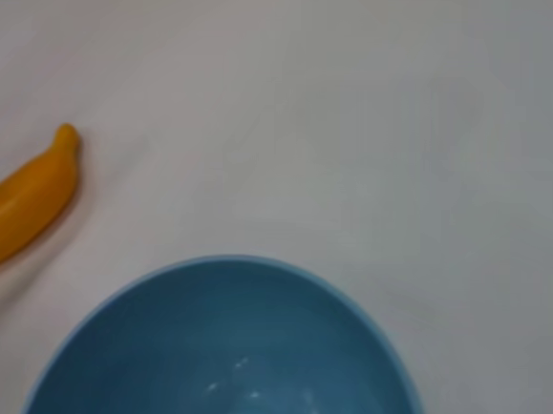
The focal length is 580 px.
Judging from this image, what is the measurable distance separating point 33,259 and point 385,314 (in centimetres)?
20.4

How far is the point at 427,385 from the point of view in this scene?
248 millimetres

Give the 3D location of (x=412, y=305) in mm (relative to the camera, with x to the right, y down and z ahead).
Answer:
(63, 46, 270)

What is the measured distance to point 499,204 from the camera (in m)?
0.29

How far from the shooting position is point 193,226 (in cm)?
32.4

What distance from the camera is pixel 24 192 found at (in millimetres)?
334

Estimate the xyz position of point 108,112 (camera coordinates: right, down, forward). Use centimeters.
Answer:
(-11.5, -6.5, 39.7)

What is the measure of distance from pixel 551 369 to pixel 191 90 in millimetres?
269

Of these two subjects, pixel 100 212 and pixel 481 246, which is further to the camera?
pixel 100 212

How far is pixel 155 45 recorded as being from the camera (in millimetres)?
427

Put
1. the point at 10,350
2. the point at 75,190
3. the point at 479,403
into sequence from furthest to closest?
the point at 75,190
the point at 10,350
the point at 479,403

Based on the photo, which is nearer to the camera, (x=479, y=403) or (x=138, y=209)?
(x=479, y=403)

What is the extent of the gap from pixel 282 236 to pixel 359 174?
0.06 m

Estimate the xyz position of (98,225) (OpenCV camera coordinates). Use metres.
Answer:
(-0.105, 0.011, 0.341)

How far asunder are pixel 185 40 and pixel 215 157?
120 millimetres

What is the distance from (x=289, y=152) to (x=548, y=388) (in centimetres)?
17.9

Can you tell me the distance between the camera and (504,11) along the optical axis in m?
0.36

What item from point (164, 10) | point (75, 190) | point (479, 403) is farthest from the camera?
point (164, 10)

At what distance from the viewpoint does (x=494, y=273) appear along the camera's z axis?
26.9 cm

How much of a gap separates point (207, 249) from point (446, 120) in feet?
0.50

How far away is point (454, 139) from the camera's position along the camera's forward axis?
1.040 feet

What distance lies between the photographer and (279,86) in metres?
0.37

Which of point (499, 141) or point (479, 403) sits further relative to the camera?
point (499, 141)
